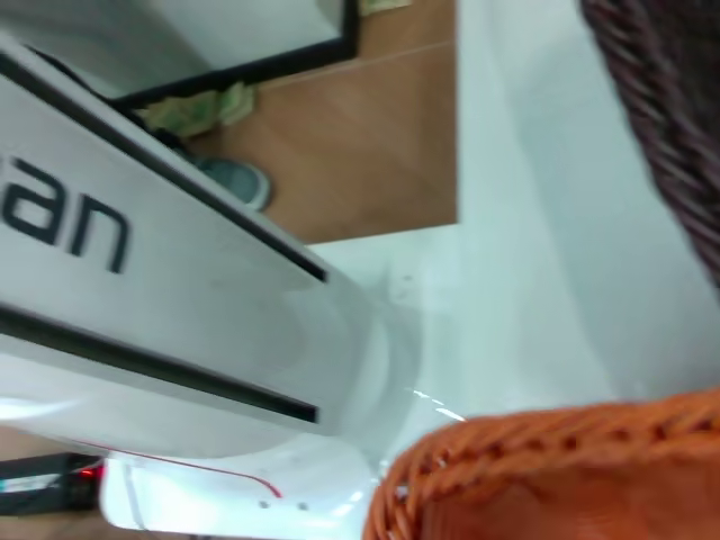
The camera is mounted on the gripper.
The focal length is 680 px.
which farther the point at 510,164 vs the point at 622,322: The point at 510,164
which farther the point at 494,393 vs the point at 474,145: The point at 474,145
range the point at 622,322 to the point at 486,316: 0.055m
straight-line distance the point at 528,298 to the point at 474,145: 0.083m
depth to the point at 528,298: 0.286m
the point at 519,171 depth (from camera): 0.309m
